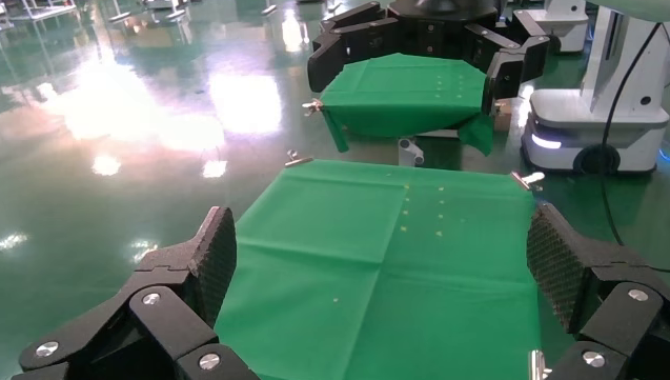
Give me the range from the camera to pixel <400, 75>.
(1) 1.0 m (2) 1.9 m (3) 1.3 m
(2)
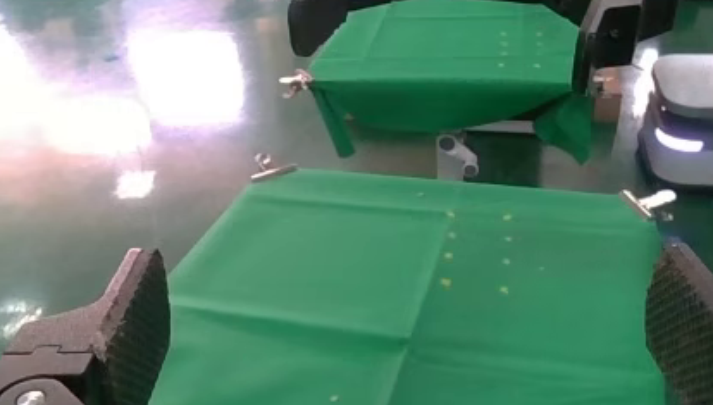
Give me the range from the camera to pixel <80, 193>.
(1) 2.7 m (2) 5.6 m
(1)
